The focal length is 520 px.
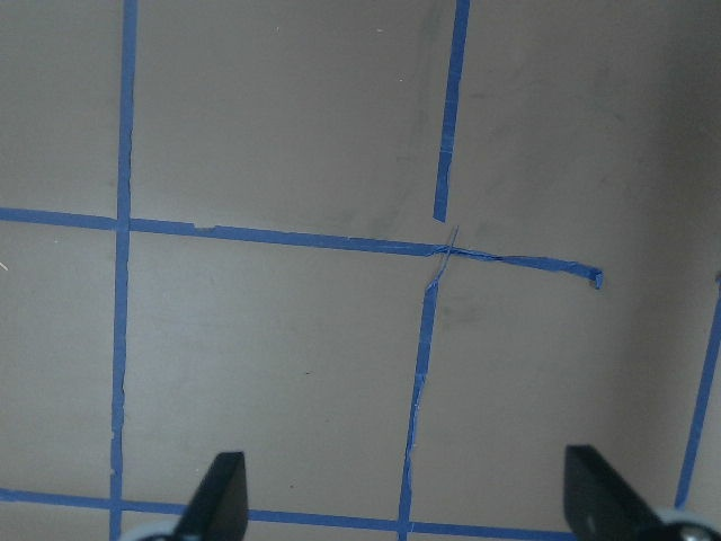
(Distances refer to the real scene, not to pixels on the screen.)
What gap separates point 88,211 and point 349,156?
0.678 feet

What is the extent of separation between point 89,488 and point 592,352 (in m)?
0.435

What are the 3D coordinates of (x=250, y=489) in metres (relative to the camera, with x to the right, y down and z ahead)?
(-0.094, 0.184, 0.442)

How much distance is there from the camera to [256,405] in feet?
1.413

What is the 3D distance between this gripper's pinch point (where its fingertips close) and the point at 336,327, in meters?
0.263

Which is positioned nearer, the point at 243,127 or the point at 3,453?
the point at 243,127

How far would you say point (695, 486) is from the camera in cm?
44.8

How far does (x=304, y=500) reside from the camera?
445mm

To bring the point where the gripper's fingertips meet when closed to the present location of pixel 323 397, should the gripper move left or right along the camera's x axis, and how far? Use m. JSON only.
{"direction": "left", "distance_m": 0.044}

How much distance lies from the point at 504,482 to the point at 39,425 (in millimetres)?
391

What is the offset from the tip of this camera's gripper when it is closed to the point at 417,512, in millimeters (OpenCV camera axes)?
(35, 148, 287)

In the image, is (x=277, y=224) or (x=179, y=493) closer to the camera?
(x=277, y=224)

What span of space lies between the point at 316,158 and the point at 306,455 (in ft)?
0.801

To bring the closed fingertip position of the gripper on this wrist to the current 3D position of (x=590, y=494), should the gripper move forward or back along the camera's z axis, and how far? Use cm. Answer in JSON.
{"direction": "back", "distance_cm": 3.2}

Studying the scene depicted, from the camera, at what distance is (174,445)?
0.435m

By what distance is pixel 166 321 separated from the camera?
41.9cm

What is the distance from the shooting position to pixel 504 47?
1.277ft

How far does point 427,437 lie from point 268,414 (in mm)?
134

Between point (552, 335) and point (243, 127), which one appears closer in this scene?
point (243, 127)

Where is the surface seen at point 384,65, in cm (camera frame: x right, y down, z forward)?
(1.7, -15.4, 39.0)

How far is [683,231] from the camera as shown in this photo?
41.3 cm

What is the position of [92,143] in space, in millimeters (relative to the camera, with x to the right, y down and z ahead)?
(-204, -98, 396)

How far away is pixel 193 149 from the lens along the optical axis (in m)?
0.398

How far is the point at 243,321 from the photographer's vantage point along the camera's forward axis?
0.419 metres
